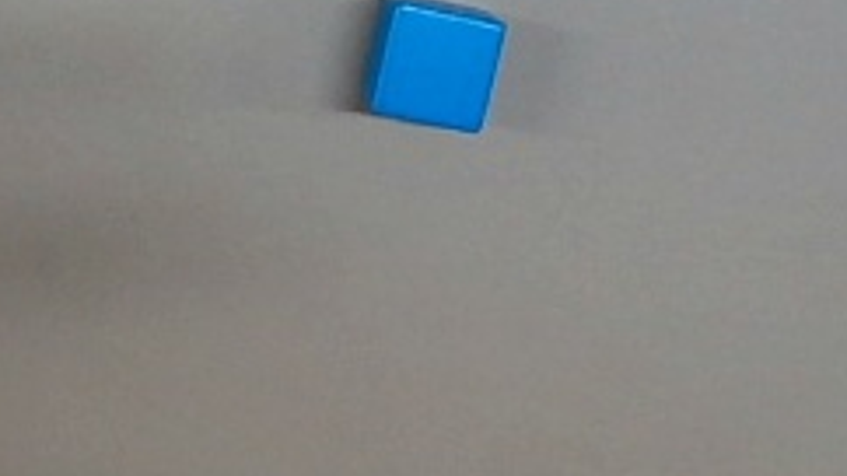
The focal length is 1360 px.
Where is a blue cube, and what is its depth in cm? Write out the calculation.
Position in the image: (435, 61)
Endpoints: (365, 50), (499, 77)
Apparent size = sqrt((499 - 365)^2 + (77 - 50)^2) = 137 px
Real size ≈ 5.9 cm
Distance from the camera = focal length * real size / apparent size = 1360 * 5.9 / 137 = 58.6 cm
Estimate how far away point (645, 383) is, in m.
0.661
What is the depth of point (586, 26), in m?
0.627
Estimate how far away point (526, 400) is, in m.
0.663
